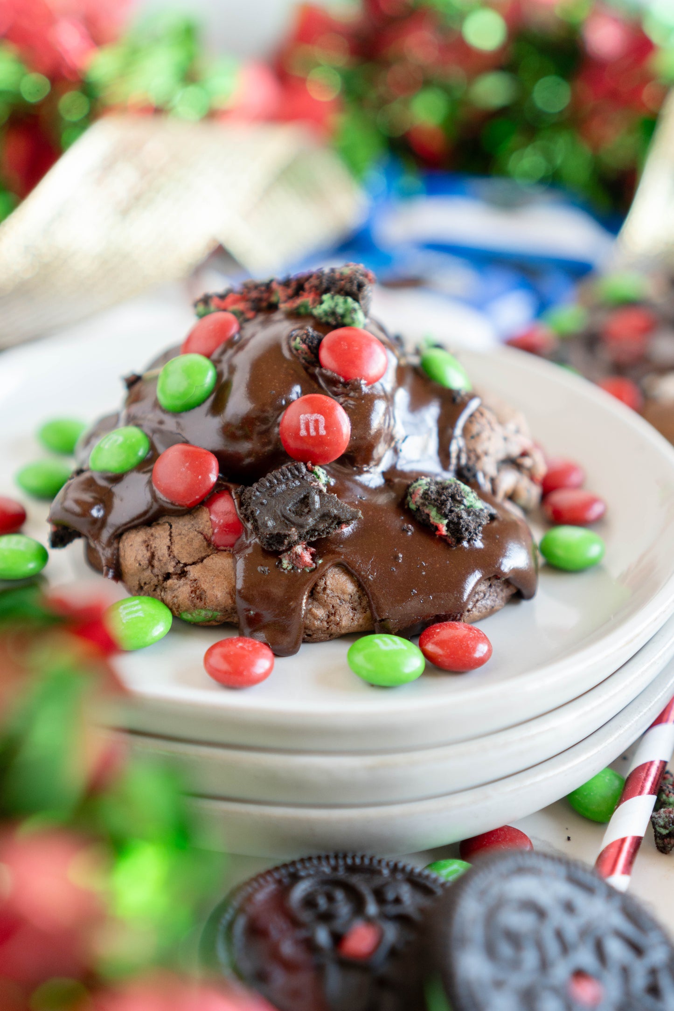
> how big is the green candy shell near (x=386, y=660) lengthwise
0.013 meters
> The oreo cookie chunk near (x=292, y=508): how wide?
0.022 meters
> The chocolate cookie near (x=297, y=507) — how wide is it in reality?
0.086 meters
